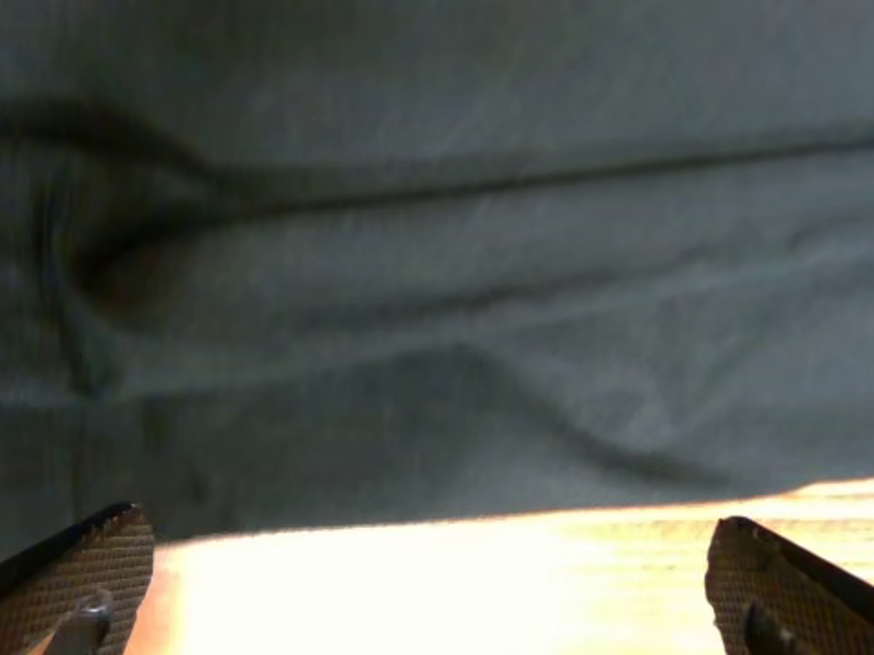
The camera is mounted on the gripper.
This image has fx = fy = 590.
fingertip aim correction toward the black garment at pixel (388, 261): Left by 0.4 inches; up by 0.8 inches
fingertip plane to the black garment: 2.9 inches
